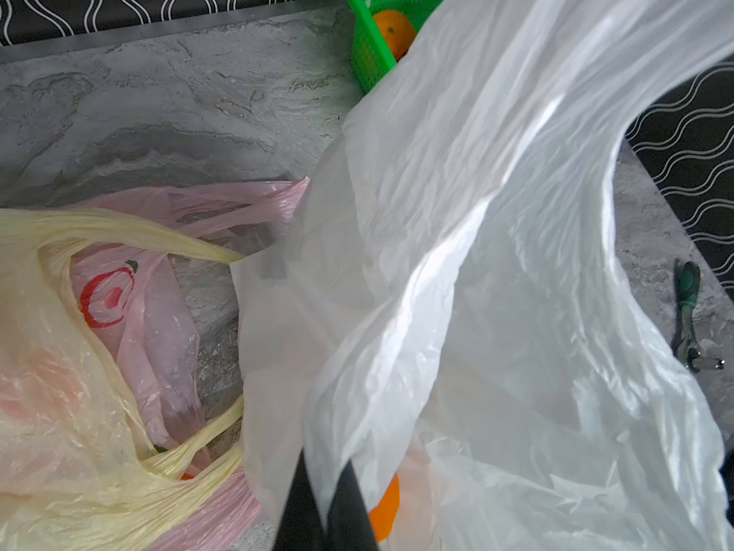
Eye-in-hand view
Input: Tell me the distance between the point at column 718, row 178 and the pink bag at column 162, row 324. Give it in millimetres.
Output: 792 millimetres.
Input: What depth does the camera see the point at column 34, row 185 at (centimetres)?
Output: 28.5 centimetres.
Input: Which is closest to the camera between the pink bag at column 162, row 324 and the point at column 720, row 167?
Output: The pink bag at column 162, row 324.
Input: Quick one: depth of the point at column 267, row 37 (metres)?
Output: 0.411 metres.
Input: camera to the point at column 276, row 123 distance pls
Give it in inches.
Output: 15.2 inches.
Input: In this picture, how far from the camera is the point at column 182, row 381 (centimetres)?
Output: 29.1 centimetres.
